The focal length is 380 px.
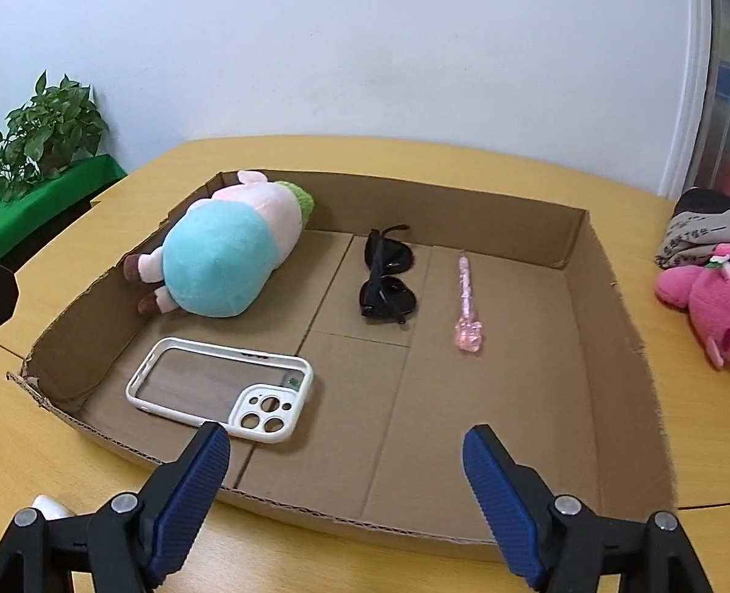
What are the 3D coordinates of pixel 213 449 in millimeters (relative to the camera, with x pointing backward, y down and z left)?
(-94, 43, 43)

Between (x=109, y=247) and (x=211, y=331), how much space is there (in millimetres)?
310

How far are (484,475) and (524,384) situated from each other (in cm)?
21.0

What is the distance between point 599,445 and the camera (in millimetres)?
225

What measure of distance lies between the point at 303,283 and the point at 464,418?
8.07 inches

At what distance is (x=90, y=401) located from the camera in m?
0.252

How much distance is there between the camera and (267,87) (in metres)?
0.838

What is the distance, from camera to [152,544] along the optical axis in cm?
5.5

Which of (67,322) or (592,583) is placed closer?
(592,583)

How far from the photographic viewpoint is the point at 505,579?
0.547ft

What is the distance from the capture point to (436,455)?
233mm

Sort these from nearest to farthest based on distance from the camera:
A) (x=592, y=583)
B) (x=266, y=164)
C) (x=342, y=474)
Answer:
(x=592, y=583), (x=342, y=474), (x=266, y=164)

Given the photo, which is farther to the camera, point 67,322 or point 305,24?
point 305,24

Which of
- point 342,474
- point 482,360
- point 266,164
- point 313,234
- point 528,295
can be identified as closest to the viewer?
point 342,474

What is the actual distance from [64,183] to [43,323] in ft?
2.778

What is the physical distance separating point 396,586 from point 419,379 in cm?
15.6

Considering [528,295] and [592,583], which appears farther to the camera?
[528,295]

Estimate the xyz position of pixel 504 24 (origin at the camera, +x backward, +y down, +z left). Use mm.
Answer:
(-648, -630, -325)

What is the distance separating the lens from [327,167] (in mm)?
680

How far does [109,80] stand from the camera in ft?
2.738

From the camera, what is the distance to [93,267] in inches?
16.93

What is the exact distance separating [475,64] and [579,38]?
0.281 meters

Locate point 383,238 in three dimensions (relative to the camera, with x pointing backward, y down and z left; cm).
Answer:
(-39.4, -6.2, -2.0)
